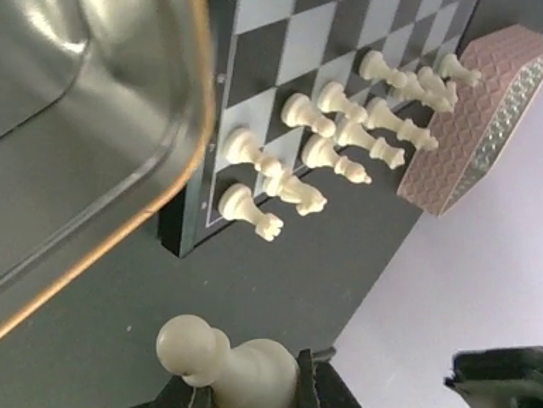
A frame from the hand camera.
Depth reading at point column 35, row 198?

The z-distance from the camera to point column 35, row 198 is 0.141 m.

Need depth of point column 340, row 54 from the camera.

Relative to the camera, point column 340, row 54 sits at a depth of 0.266 m.

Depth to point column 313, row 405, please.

Point column 313, row 405 lies at roughly 0.072 m from the camera.

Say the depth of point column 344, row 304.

The camera sees point column 344, row 304 at a depth of 0.698 m.

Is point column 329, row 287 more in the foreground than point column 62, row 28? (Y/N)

N

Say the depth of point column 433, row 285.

Looking through the camera, point column 433, row 285 is about 0.799 m away.

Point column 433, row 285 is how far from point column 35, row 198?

The vector from point column 35, row 198 to point column 433, row 285 has a length of 0.729 m.

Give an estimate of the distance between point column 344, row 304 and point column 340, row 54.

Between point column 344, row 304 and point column 340, row 54, the distance is 0.479 m.

